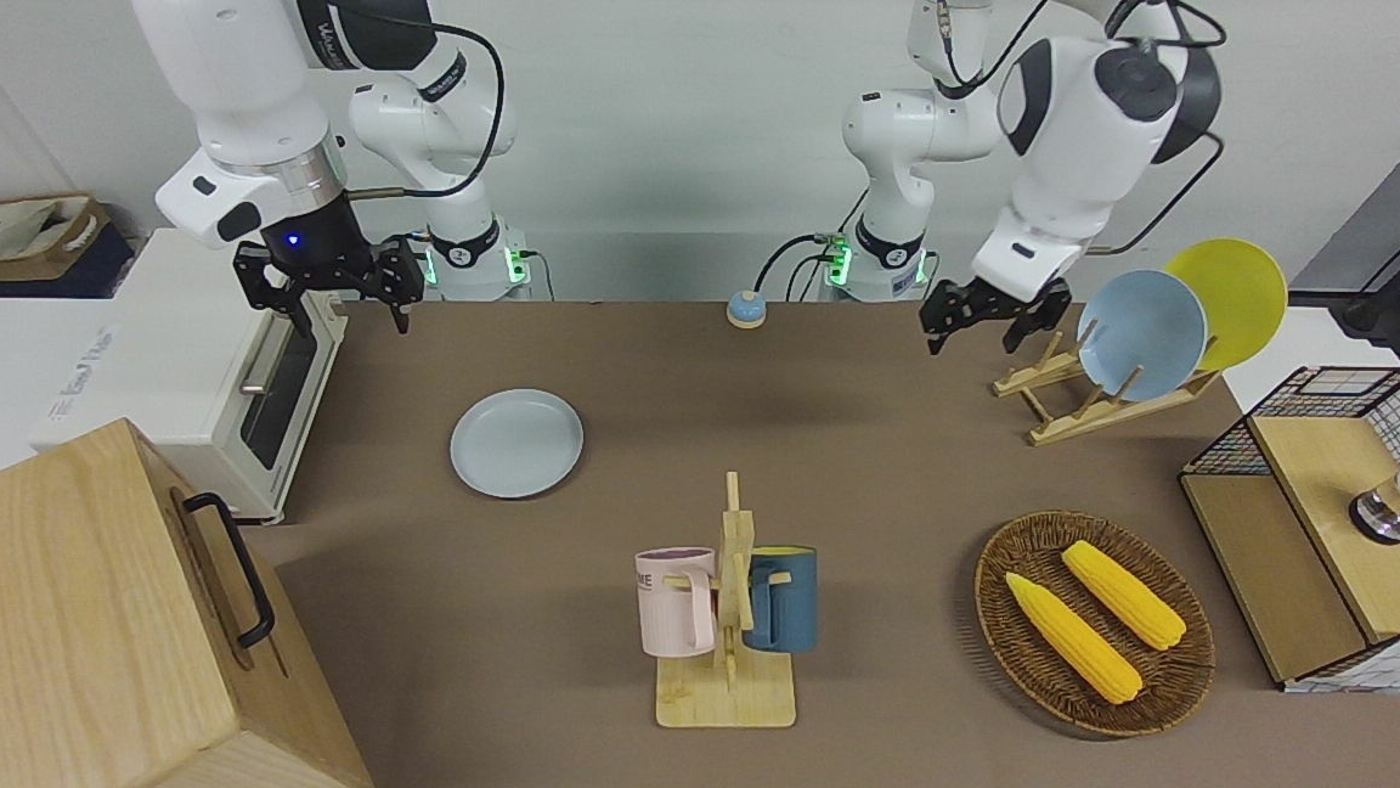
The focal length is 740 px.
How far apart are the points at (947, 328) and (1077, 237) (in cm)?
17.3
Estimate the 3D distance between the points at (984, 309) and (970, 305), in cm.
1.6
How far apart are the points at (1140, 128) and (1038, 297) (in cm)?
19.7
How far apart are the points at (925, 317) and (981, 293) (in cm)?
6.7
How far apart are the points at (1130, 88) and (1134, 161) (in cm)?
5.8
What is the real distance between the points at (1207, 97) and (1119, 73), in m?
0.136
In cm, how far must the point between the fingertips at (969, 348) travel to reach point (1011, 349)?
4.7
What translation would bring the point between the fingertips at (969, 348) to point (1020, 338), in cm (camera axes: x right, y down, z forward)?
4.8, -0.8, -2.7
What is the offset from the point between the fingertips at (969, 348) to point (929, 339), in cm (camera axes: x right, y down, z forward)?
-5.4, -0.7, -2.3
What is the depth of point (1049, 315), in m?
0.813
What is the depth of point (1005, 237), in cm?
68.2
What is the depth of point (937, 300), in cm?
79.8
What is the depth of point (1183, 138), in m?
0.665
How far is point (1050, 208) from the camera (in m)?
0.654
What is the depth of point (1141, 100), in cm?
56.9
